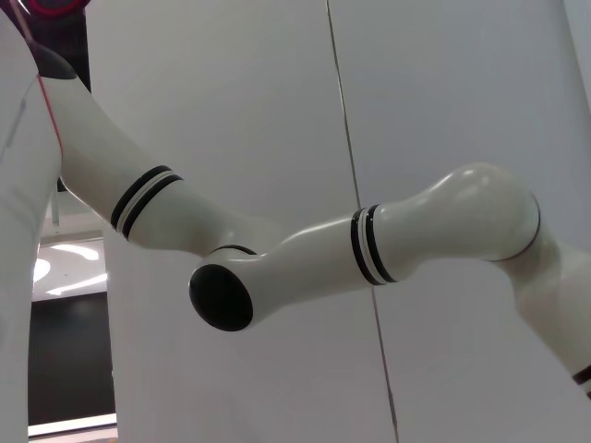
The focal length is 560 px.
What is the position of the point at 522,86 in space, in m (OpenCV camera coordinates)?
(0.369, -0.229, 0.945)

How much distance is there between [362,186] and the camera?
35.88 inches

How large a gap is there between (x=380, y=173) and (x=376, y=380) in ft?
1.076

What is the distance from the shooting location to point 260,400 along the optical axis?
84.8 cm

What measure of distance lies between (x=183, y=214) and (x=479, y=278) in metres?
0.535

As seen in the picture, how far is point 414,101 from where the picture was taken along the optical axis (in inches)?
36.94

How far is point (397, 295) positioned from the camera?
0.886 m

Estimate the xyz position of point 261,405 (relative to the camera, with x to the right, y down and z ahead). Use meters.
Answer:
(-0.060, 0.276, 0.846)

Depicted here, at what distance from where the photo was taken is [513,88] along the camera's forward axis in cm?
94.4

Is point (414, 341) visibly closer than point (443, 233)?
No

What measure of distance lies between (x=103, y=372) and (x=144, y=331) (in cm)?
321.3

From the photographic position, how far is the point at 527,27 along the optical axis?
3.148 ft

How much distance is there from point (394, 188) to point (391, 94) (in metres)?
0.161

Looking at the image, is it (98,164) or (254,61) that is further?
(254,61)

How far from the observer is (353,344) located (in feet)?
2.853

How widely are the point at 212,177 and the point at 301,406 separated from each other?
15.08 inches

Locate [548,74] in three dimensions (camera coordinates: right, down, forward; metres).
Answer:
(0.415, -0.250, 0.948)

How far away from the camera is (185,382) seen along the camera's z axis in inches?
33.27

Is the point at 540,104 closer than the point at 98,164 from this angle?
No

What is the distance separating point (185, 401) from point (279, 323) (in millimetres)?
180

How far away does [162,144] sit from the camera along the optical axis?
0.908m
